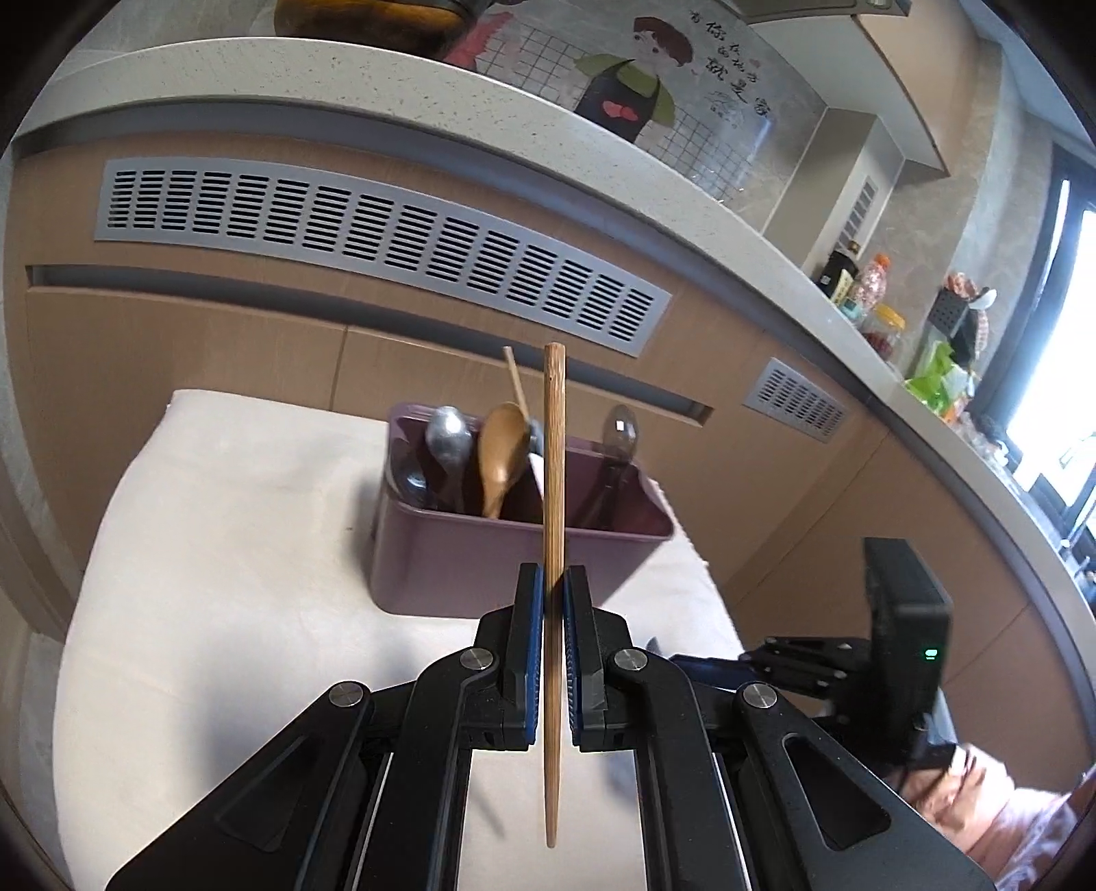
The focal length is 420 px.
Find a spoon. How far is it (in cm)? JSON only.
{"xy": [446, 428], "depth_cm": 25.4}
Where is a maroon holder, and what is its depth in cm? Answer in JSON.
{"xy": [436, 561], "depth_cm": 22.2}
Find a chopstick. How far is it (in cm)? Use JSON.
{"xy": [553, 354], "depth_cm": 12.1}
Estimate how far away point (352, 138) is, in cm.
22.5
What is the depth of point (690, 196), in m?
0.307
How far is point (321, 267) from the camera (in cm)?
28.7
